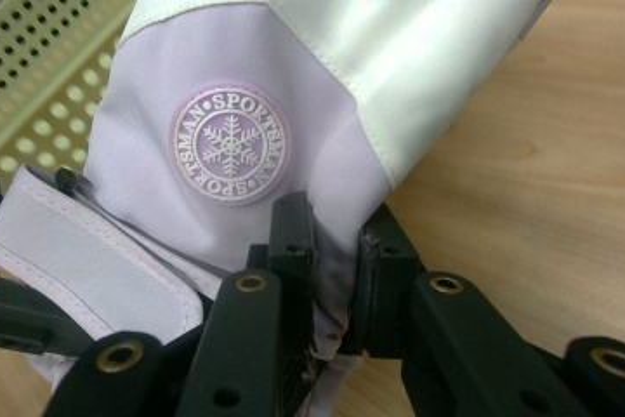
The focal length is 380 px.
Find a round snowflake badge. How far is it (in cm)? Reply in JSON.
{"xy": [230, 134], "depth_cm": 9.0}
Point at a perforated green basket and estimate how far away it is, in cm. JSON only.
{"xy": [19, 122], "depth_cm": 22.5}
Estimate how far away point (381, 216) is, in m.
0.094
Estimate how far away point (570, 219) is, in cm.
17.1
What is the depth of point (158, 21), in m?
0.086
